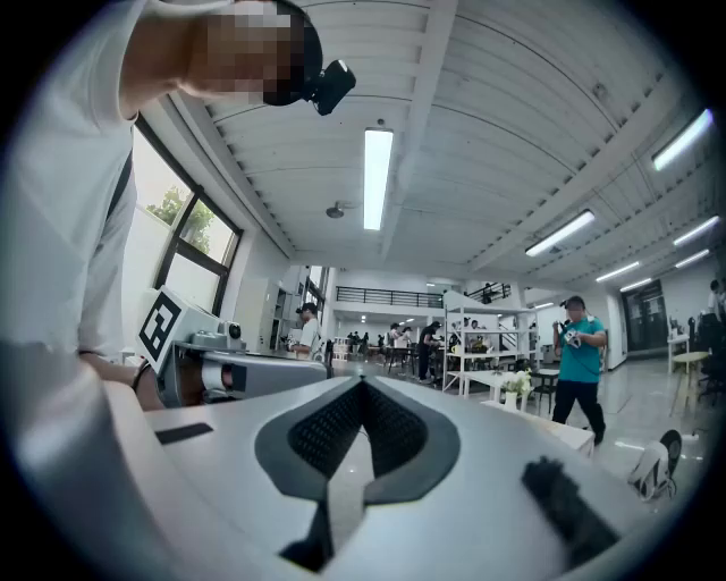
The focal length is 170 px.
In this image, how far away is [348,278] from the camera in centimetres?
542.1

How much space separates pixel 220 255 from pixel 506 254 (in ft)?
16.572

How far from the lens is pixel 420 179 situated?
1.678 m

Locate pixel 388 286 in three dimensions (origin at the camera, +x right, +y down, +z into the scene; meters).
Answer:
(0.763, -0.137, 5.346)

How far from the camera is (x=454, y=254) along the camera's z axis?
3.181m

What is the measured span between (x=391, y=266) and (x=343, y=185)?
194.9 centimetres

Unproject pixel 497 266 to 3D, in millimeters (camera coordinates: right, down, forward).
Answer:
(3076, -574, 3359)

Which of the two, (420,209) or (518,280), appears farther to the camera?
(518,280)

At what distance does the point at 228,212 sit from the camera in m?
1.838

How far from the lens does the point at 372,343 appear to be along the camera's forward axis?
17.196ft

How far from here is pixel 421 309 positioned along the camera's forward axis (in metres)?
5.164

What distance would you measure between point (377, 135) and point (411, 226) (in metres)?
1.697

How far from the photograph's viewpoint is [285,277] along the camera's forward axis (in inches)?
134.63

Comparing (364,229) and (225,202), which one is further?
(364,229)

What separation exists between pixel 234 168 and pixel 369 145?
1.598 metres

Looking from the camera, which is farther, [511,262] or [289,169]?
[511,262]

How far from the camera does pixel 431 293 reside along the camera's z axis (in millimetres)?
5155

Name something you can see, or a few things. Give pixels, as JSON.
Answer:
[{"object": "flowers", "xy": [520, 381]}]
